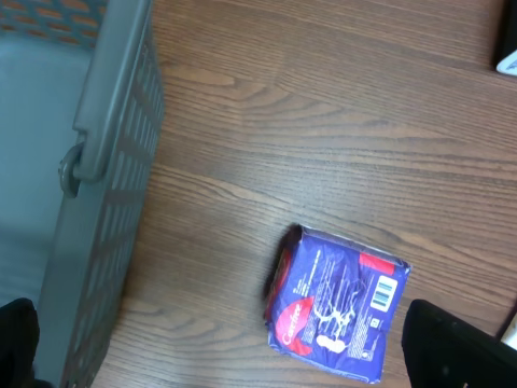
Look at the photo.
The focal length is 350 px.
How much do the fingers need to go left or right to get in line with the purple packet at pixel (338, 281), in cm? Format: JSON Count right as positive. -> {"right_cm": 12.4}
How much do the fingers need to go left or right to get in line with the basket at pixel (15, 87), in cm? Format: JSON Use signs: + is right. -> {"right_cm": -24.0}
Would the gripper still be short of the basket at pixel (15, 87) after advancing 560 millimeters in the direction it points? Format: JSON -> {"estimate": false}
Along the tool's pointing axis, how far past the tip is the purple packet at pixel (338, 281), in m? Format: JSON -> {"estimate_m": 0.204}
